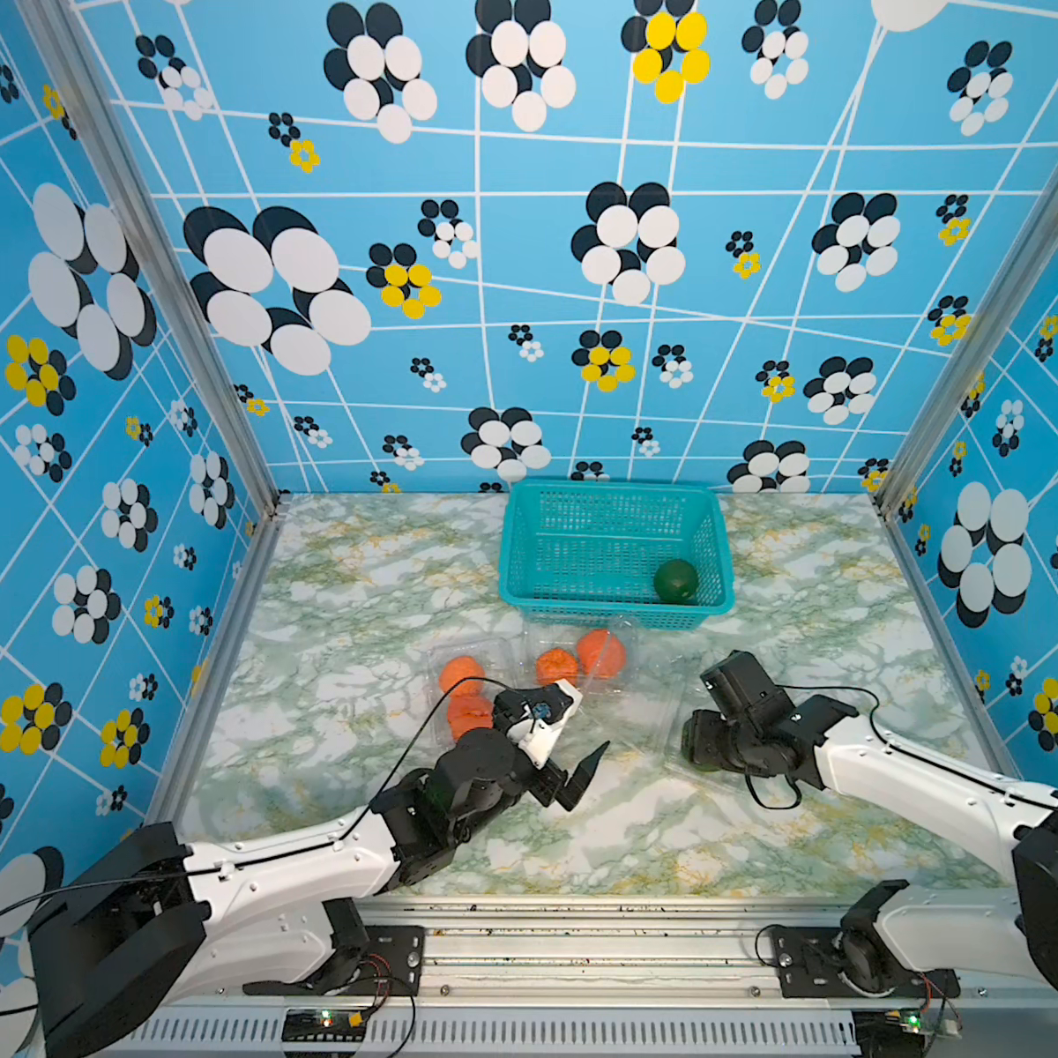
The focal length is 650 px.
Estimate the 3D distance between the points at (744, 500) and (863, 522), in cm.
21.7
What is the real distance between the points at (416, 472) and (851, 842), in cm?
91.2
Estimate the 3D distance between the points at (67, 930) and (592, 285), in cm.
91.8
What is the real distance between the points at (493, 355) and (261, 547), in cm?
56.6
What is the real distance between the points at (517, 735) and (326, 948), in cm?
26.9
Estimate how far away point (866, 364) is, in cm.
104.5
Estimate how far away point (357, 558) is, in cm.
114.5
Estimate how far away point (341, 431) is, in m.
1.152
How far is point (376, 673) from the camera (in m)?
0.999
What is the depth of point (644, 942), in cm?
78.4
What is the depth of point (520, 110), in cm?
78.6
